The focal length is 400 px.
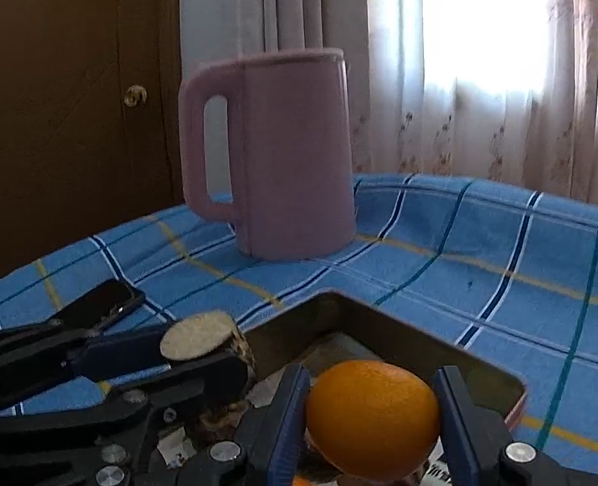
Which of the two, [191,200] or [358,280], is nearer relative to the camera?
[358,280]

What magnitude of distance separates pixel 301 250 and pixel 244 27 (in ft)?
2.235

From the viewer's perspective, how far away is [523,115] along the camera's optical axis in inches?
43.37

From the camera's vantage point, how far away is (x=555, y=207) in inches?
13.20

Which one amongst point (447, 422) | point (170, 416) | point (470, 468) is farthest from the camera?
point (170, 416)

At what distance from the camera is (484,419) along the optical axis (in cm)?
8.2

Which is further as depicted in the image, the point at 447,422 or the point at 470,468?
the point at 447,422

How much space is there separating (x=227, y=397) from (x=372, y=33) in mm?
1011

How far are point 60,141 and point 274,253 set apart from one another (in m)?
0.808

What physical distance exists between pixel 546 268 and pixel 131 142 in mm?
999

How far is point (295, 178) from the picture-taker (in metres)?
0.390

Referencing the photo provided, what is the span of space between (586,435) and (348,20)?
3.309 feet

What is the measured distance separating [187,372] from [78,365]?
54 mm

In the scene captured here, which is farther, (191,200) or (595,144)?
(595,144)

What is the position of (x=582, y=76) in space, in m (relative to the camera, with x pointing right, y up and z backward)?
(0.950, 0.620, -1.026)

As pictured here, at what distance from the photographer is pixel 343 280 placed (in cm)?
35.7

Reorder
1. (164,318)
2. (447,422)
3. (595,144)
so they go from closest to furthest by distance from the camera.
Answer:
(447,422)
(164,318)
(595,144)

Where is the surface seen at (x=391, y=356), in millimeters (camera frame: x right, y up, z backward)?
(57, -71, -235)

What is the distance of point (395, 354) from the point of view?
232 millimetres

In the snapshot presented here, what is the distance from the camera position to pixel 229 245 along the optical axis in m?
0.466

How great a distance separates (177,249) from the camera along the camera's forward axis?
0.443m

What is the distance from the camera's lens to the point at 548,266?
309 millimetres

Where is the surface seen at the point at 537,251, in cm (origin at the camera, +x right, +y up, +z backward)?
(22.3, -0.5, -32.2)
